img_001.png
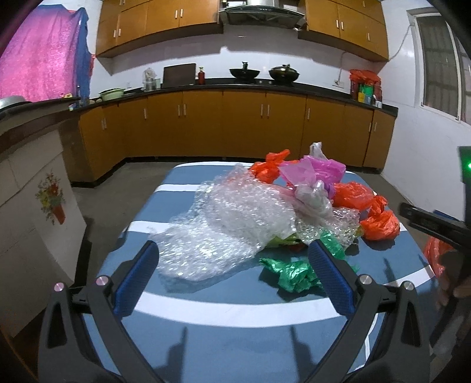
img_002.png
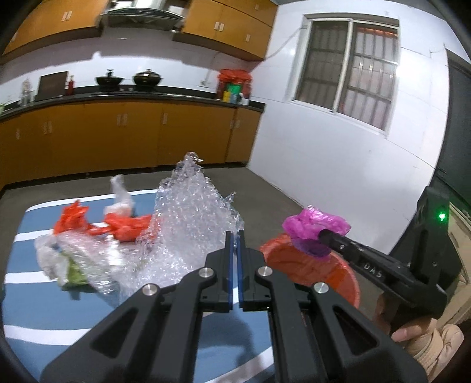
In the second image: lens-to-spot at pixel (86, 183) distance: 1237 mm.
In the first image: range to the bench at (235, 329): 145 mm.
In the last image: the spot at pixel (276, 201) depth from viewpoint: 1749 mm.
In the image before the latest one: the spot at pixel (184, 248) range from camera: 217 mm.
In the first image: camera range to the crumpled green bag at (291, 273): 170 mm.
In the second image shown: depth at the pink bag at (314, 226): 195 mm.
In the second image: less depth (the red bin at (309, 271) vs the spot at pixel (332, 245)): The spot at pixel (332, 245).
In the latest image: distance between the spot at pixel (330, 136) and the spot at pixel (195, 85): 1687 mm.
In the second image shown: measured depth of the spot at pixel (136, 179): 1503 mm.
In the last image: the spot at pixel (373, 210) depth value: 1139 mm.
